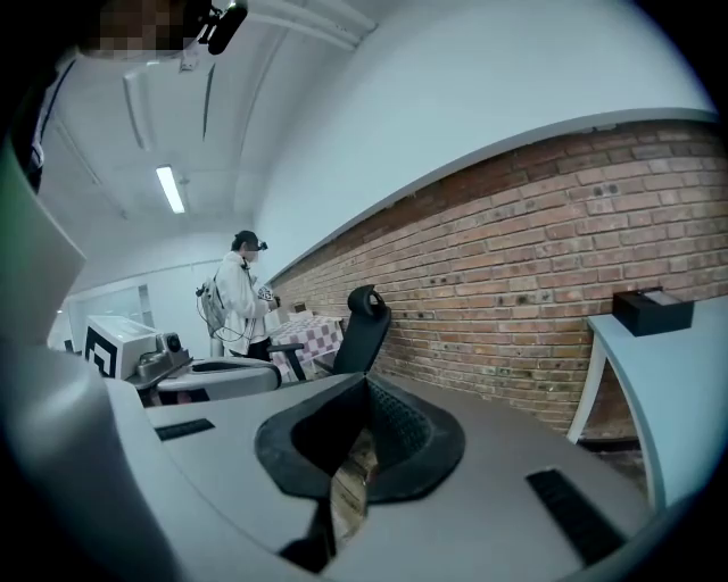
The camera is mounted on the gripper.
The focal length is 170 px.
* **viewer distance to the spot at (520, 214) (feet):** 1.6
* **3D dist the spot at (224, 219) to the spot at (520, 214) (feet):** 14.7
* **distant one of the spot at (299, 348), the spot at (406, 158):** spot at (299, 348)
